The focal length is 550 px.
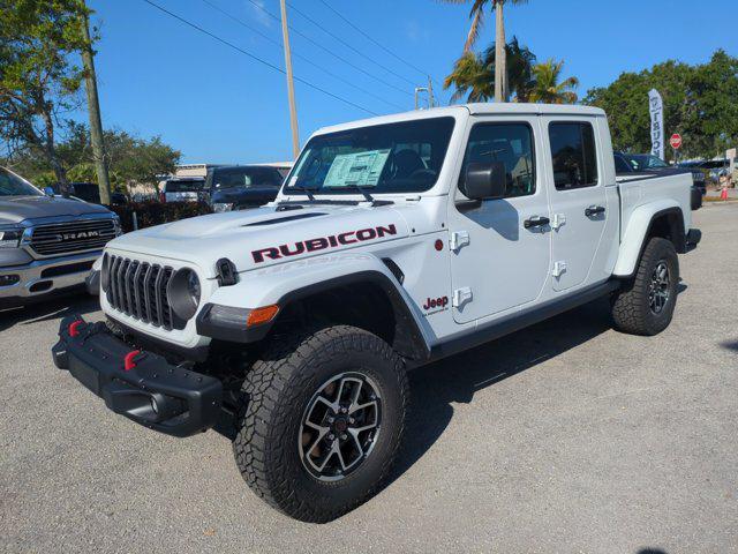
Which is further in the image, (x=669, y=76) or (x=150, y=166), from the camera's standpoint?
(x=150, y=166)

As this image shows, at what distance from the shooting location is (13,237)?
18.5ft

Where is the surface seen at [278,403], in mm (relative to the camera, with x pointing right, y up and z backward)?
(-374, -522, -2254)

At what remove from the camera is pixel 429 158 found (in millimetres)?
3221

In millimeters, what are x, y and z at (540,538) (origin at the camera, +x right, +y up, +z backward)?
(743, -1133, -2365)

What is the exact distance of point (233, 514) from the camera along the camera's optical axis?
2607 millimetres

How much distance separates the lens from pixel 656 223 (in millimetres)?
4945

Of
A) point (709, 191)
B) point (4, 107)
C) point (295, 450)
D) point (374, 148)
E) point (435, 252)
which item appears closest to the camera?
point (295, 450)

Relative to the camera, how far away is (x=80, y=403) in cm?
388

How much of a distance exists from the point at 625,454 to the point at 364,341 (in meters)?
1.63

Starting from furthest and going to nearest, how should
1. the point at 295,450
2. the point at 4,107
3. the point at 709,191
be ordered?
the point at 709,191, the point at 4,107, the point at 295,450

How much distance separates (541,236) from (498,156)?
61 cm

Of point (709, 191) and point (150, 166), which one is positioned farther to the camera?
point (150, 166)

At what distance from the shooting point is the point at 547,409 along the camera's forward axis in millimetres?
3541

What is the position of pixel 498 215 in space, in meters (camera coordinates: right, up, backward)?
(0.79, 0.38, -3.31)

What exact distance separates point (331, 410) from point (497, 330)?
4.31 feet

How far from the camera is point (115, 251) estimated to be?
120 inches

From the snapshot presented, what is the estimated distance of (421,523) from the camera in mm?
2494

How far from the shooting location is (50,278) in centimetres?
583

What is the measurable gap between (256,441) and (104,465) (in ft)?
4.48

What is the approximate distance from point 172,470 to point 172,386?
1.06 metres

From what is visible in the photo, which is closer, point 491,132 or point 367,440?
point 367,440

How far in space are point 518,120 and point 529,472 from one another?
2.18 metres
